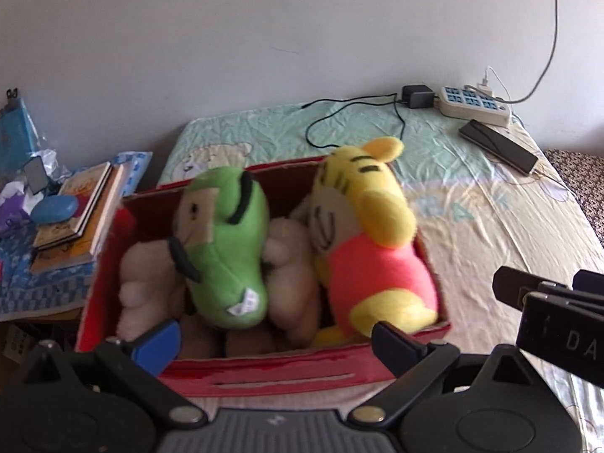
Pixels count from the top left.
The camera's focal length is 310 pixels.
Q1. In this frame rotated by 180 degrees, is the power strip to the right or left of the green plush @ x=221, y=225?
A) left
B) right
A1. A)

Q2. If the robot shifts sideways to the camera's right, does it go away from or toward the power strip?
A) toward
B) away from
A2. A)

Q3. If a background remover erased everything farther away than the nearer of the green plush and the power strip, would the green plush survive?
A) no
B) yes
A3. B)

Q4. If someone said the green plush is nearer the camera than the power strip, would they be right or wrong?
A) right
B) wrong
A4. A)

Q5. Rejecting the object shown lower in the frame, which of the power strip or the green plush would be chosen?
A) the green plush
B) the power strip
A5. B)

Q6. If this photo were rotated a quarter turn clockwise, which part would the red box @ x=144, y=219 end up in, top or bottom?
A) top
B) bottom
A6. A)

